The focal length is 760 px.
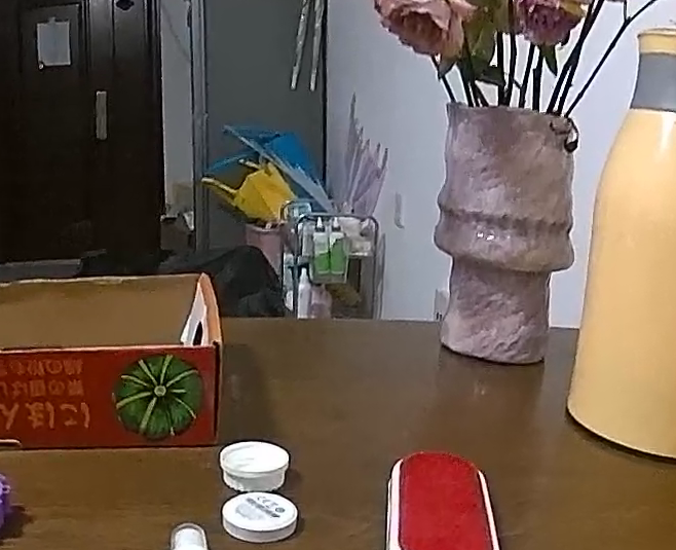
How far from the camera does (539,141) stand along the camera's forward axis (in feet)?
2.219

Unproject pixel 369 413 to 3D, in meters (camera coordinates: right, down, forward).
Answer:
(0.024, 0.104, 0.577)

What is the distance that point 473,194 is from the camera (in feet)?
2.297

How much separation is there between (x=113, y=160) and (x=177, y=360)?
14.993 feet

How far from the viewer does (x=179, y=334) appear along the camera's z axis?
700 millimetres

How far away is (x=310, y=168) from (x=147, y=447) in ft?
8.027

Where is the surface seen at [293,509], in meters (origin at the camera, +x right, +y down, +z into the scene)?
(-0.023, 0.126, 0.402)

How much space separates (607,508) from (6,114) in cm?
485.0

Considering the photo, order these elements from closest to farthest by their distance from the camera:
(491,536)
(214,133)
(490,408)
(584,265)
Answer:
1. (491,536)
2. (490,408)
3. (584,265)
4. (214,133)

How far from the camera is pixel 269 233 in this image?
2.758m

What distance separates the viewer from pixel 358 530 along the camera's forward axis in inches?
15.91

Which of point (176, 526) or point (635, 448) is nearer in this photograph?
point (176, 526)

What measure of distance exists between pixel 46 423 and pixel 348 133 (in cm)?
241.9

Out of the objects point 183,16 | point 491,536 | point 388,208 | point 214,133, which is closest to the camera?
point 491,536

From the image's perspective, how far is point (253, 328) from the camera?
0.779 m

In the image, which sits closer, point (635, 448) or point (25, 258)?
point (635, 448)

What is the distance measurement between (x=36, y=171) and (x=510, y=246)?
14.884ft

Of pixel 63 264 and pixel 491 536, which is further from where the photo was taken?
pixel 63 264

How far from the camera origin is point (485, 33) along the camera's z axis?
2.133 feet

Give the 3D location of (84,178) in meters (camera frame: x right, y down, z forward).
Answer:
(-1.592, -0.666, 4.759)

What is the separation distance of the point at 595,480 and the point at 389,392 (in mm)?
196

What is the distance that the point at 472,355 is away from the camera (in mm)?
736

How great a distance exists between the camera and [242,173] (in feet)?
9.851
